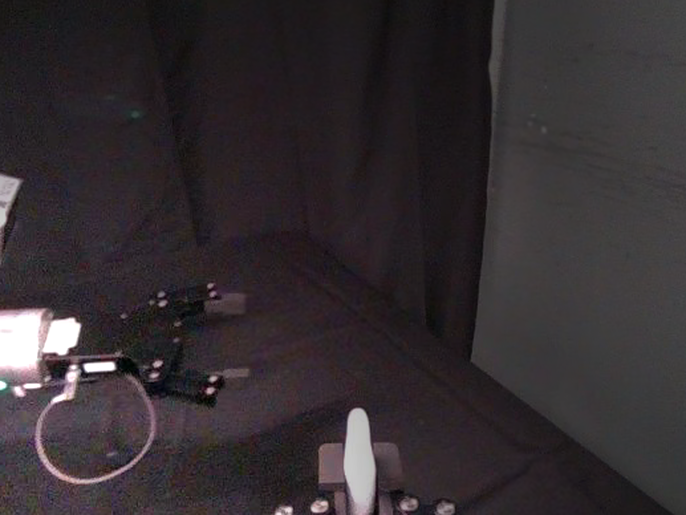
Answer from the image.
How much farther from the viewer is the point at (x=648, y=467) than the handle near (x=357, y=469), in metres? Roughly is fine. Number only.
0.61
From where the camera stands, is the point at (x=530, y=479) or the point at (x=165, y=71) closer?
point at (x=530, y=479)
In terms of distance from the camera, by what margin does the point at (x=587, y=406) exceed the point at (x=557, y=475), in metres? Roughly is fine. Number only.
0.40
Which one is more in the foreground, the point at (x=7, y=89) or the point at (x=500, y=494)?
point at (x=500, y=494)
